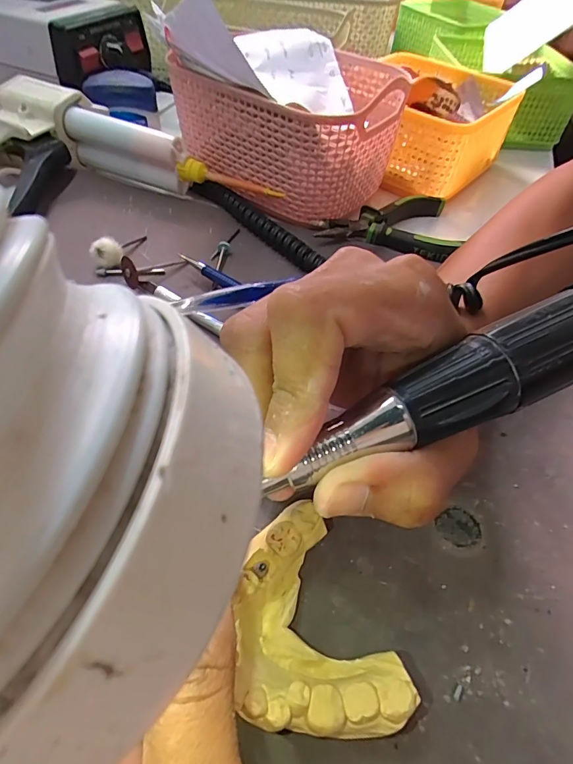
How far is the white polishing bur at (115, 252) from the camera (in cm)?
29.0
